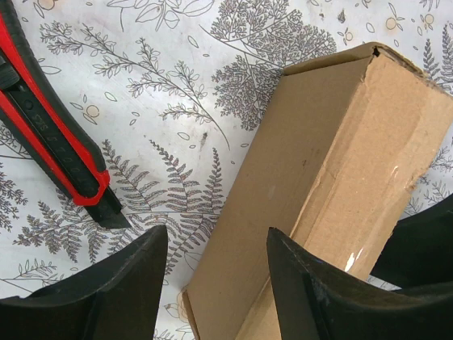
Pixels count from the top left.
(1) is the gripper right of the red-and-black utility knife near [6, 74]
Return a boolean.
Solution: True
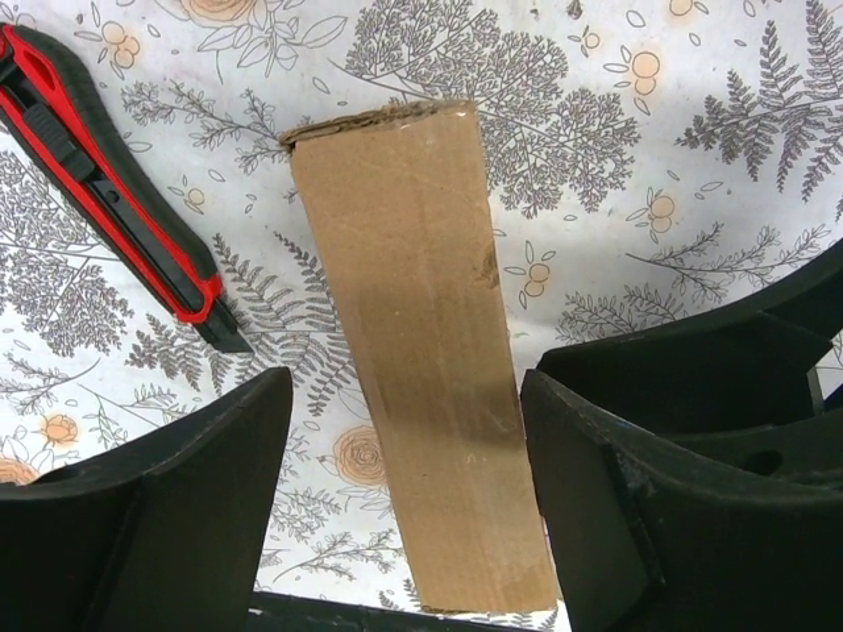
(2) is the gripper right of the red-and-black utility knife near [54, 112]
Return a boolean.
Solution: True
